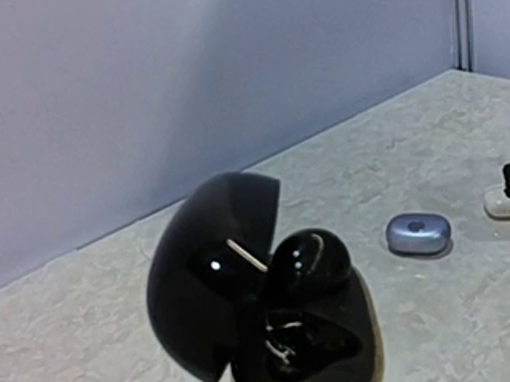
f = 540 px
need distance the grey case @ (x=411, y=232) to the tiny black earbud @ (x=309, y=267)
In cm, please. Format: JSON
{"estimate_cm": 43.9}
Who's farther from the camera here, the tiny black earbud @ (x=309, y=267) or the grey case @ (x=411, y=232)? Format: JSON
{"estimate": "grey case"}
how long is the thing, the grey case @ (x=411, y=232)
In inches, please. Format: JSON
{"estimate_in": 2.4}
